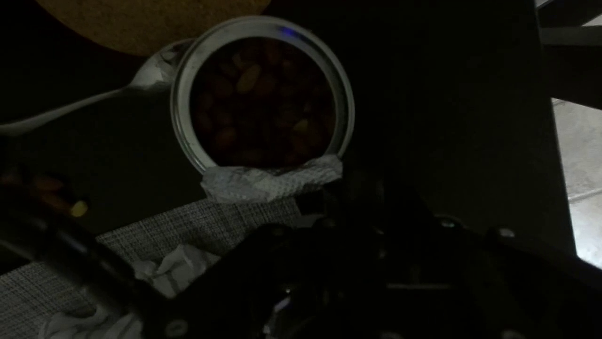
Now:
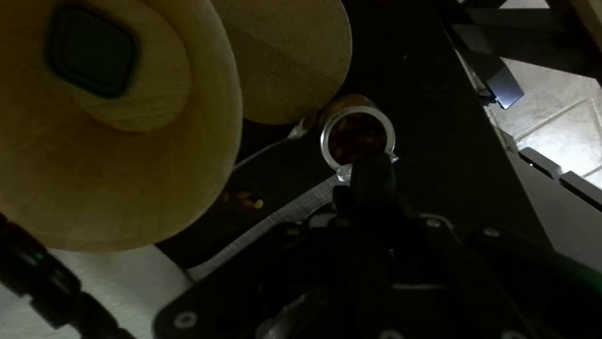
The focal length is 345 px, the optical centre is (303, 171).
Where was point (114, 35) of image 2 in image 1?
out of view
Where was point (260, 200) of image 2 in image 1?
[82, 203]
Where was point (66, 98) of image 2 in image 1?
out of view
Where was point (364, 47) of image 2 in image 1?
out of view
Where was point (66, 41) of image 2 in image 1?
out of view
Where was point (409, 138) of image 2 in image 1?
[394, 152]
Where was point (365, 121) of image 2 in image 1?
[300, 82]
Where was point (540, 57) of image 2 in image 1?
out of view
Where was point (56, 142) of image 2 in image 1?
out of view
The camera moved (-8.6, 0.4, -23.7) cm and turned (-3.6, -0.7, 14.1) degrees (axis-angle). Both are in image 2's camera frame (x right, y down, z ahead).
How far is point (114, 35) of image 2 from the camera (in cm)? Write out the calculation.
Match in image 1: out of view, so can't triangulate
Estimated depth ≈ 39.1 cm
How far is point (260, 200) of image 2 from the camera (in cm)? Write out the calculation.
Match in image 1: (82, 203)
Lens distortion: small
With the camera's turn undone = (82, 203) rotated by (3.6, 0.7, -14.1) degrees = (101, 233)
Shift in x = 101 - 260 = -159 px
Pixels from centre = 101 - 303 = -202 px
Depth = (focal length · move right - pixels from centre · move ahead) / shift = (345 · (-8.6) - (-202) · (-23.7)) / (-159) = (-2967 - 4787.4) / (-159) = -7754.4 / (-159) = 48.8 cm
